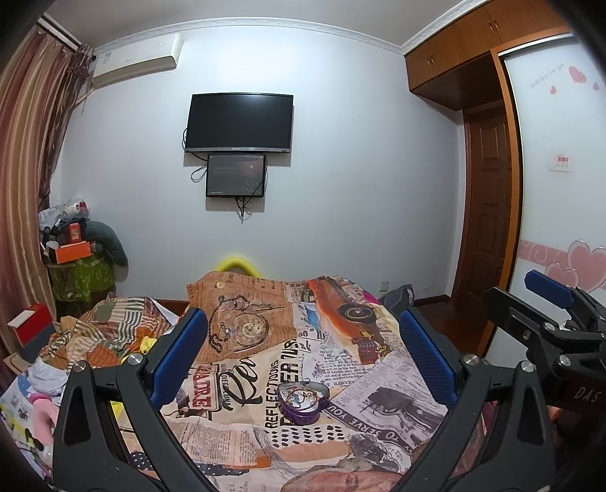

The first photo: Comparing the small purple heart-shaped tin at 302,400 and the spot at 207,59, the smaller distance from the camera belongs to the small purple heart-shaped tin at 302,400.
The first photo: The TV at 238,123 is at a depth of 1.386 m.
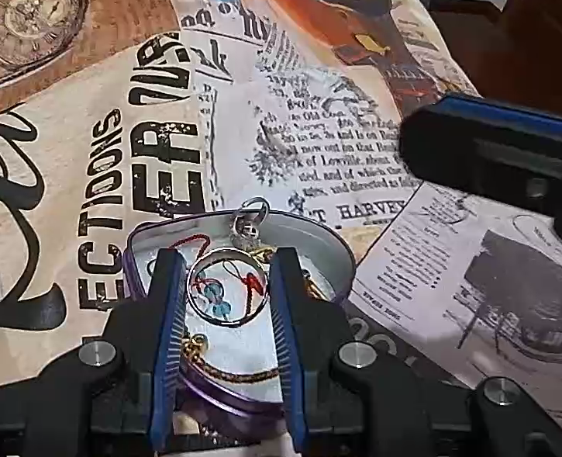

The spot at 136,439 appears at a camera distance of 0.071 m.
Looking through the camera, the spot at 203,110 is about 0.291 m away.
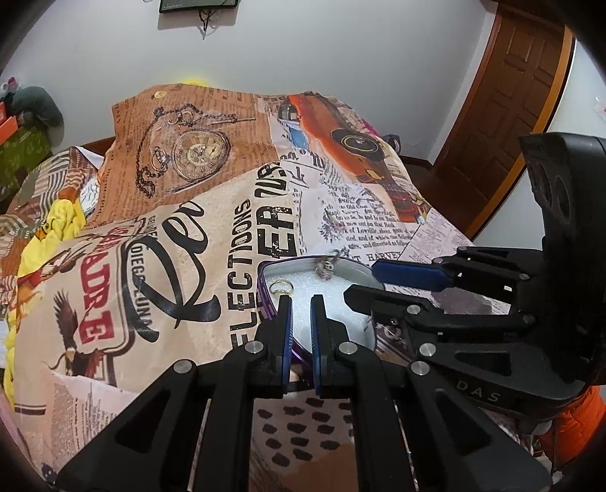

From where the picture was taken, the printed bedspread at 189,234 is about 0.236 m away.
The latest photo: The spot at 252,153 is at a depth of 0.420 m.
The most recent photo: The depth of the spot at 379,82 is 1.260 m.
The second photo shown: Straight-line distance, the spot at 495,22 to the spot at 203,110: 2.246 m.
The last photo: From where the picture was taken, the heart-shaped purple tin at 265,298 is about 0.159 m away.
